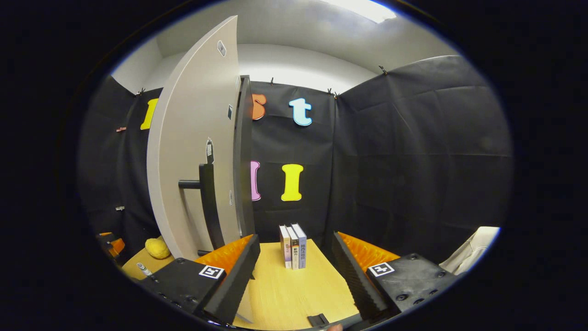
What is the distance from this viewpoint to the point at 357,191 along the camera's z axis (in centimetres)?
85.2

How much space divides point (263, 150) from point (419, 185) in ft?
3.036

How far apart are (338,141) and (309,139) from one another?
21.7 centimetres

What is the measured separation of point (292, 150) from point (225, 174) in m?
0.739

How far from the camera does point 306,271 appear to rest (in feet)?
1.753

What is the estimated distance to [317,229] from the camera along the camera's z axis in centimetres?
109.4

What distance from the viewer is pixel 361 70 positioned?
4.439 feet

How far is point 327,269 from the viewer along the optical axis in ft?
1.785

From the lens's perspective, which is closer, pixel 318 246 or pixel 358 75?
pixel 318 246

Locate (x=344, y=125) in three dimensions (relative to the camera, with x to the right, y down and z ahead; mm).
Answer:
(361, -361, 995)

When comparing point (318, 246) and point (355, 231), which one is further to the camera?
point (318, 246)

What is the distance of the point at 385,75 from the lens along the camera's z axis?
0.593 m

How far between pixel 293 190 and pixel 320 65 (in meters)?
1.411

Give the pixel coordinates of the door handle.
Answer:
[209, 207]

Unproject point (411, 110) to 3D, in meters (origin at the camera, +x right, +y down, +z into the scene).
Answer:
(0.567, -0.321, 0.496)

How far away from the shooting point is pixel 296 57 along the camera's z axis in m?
1.099

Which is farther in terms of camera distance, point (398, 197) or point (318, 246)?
point (318, 246)

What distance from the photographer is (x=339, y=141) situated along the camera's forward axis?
3.426 feet
